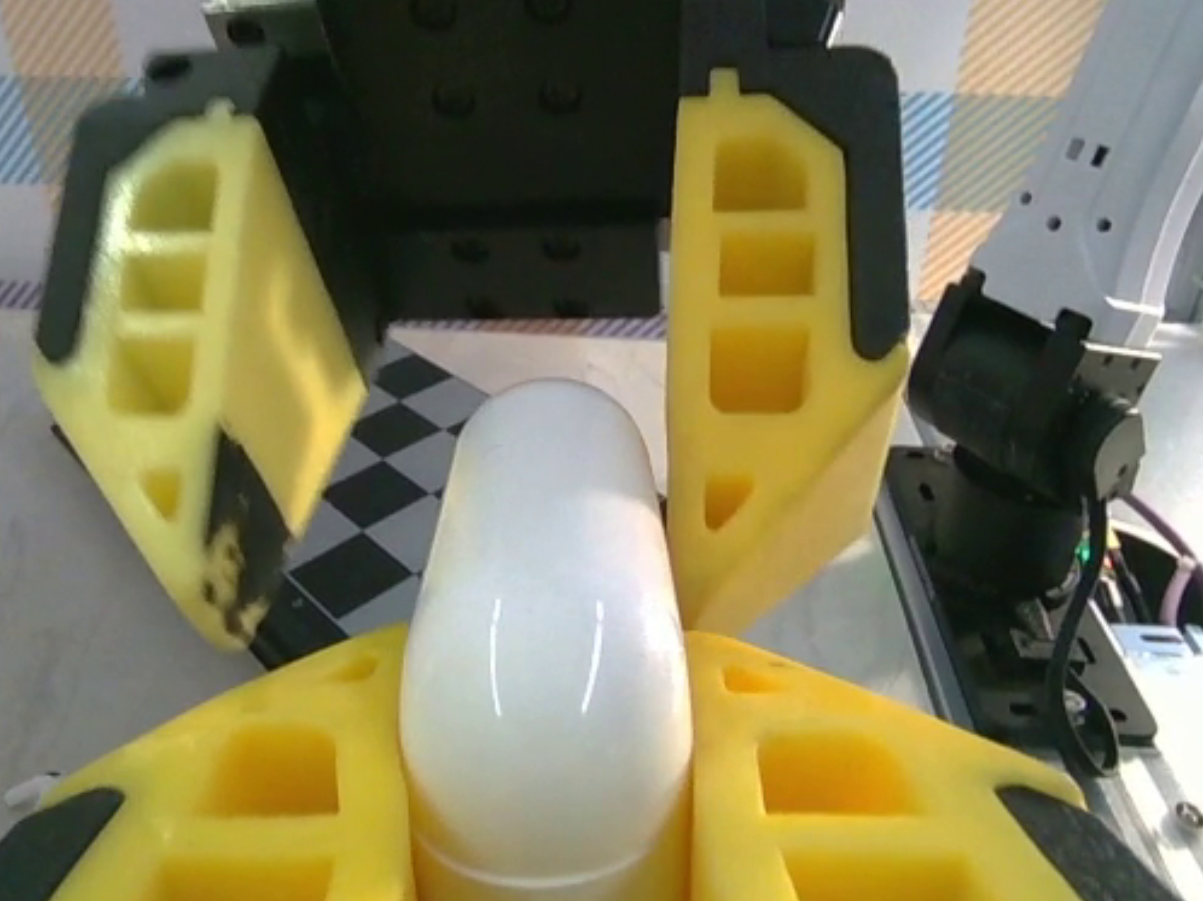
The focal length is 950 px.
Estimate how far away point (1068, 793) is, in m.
0.061
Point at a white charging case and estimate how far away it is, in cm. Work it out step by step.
Location: (544, 631)
Endpoints: (407, 643), (684, 643)
Size in the image = 684 - 407 = 277 px
Physical size ≈ 2.0 cm
Distance = focal length · physical size / size in the image = 950 · 2.0 / 277 = 6.9 cm
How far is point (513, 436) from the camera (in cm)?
9.1
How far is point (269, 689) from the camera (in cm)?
7.3
